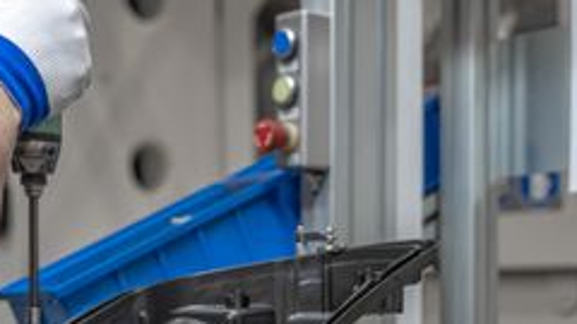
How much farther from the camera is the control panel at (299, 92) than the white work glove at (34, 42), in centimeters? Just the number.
56
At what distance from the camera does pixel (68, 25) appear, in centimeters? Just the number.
127
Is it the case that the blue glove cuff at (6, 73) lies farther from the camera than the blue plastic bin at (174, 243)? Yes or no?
No
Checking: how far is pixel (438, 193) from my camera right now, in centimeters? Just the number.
191
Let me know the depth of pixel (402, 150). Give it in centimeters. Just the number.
186
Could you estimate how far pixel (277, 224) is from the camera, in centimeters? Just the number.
183
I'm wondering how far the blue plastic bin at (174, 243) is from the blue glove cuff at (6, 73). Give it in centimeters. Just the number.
52
